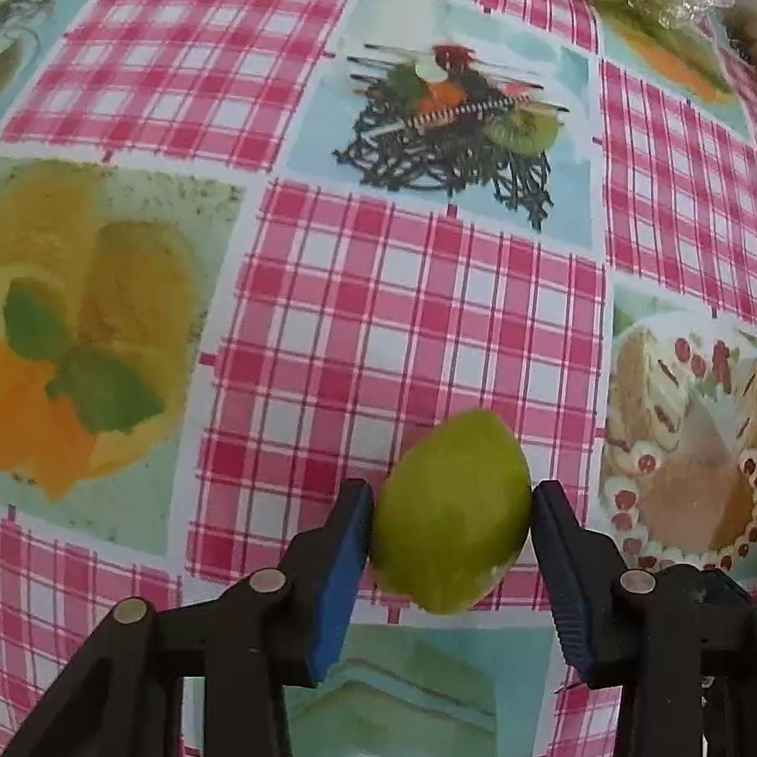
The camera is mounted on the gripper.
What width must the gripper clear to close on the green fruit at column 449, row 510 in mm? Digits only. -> 38
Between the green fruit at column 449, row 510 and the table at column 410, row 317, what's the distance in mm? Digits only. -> 63
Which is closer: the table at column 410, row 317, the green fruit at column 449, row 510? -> green fruit
